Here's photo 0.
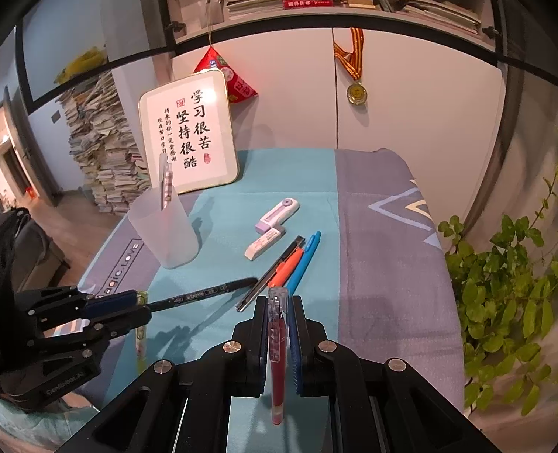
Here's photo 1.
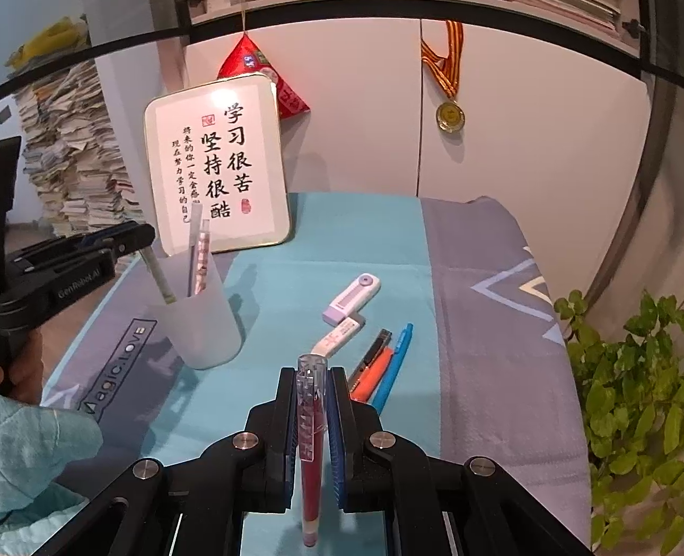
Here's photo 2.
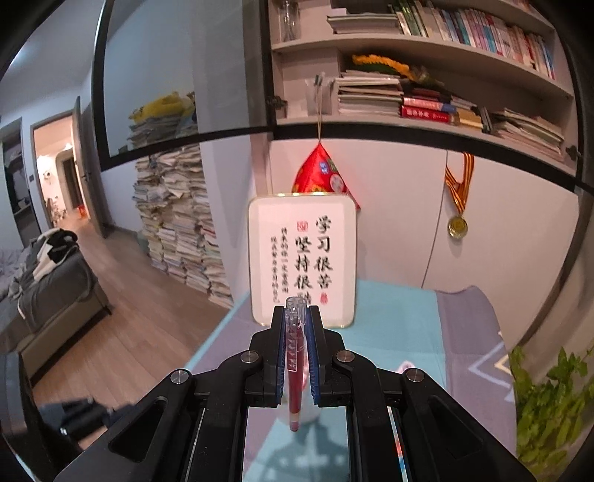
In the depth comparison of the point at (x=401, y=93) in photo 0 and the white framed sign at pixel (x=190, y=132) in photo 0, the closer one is the white framed sign at pixel (x=190, y=132) in photo 0.
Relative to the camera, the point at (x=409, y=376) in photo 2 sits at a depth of 64mm.
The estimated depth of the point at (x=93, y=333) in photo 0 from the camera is 102mm.
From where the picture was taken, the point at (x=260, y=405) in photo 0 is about 160mm away.
